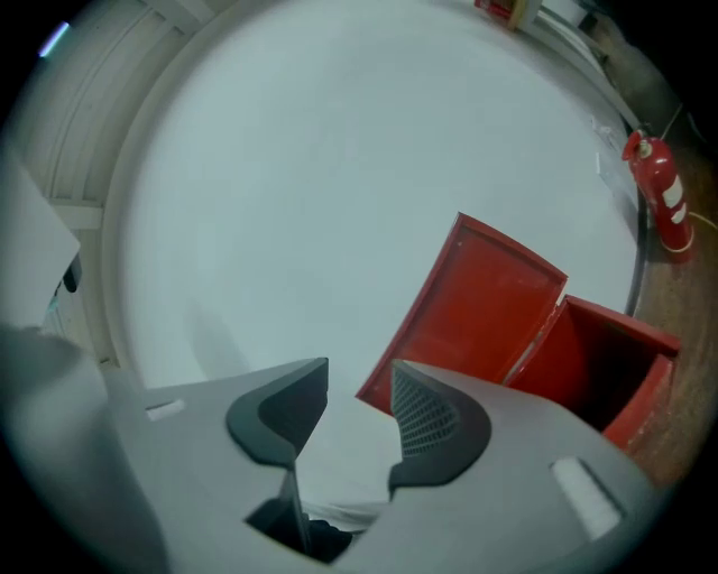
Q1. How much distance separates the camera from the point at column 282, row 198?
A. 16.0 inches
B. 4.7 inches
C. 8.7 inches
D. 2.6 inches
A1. C.

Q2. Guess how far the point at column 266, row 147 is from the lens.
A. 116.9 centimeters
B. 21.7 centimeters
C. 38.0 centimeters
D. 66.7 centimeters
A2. B.

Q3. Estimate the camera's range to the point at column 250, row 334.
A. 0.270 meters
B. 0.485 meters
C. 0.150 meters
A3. A.

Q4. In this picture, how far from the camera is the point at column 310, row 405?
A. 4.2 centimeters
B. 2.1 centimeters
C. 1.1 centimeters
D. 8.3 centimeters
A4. D.

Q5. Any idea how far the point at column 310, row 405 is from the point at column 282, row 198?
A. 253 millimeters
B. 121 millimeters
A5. A.

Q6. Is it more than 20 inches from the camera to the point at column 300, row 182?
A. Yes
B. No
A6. B.

